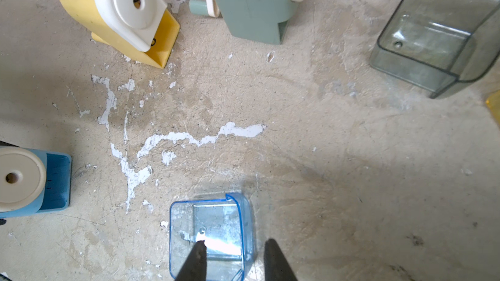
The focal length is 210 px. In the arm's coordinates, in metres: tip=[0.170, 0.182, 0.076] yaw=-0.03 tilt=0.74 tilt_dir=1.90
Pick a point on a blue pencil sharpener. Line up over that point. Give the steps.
Blue pencil sharpener: pixel (2, 178)
Going straight down, the gripper lands at: (261, 224)
Gap right in the picture ≈ -0.192 m
Gap up in the picture ≈ 0.029 m
Picture right, in the arm's axes = (cos(yaw), sin(yaw)) = (cos(-0.03), sin(-0.03)) = (1.000, -0.030)
Picture up, in the arm's axes = (-sin(yaw), cos(yaw)) = (0.030, 1.000)
Move = gap right · picture right + gap up · picture up = -0.192 · (1.000, -0.030) + 0.029 · (0.030, 1.000) = (-0.191, 0.035) m
Goal = tip + move = (0.170, 0.182) + (-0.191, 0.035) = (-0.021, 0.217) m
Distance to move = √((-0.191)² + 0.035²) = 0.194 m
Already lined up (within 0.02 m)? 0.194 ≥ 0.02, so no
